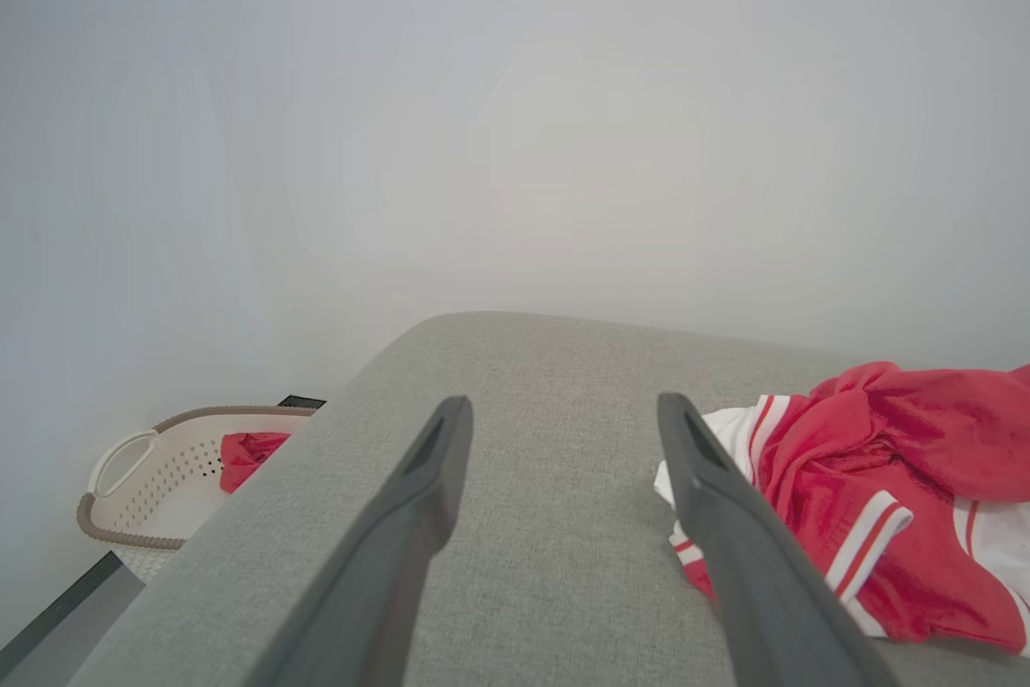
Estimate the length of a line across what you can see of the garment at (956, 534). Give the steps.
Physical size ≈ 13.7 cm
Opposite edges: (941, 370), (966, 638)
Size in pixels = √((966 - 941)² + (638 - 370)²) = 269 px
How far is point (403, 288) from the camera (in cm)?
76.6
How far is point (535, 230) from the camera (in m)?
0.68
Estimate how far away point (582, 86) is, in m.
0.57
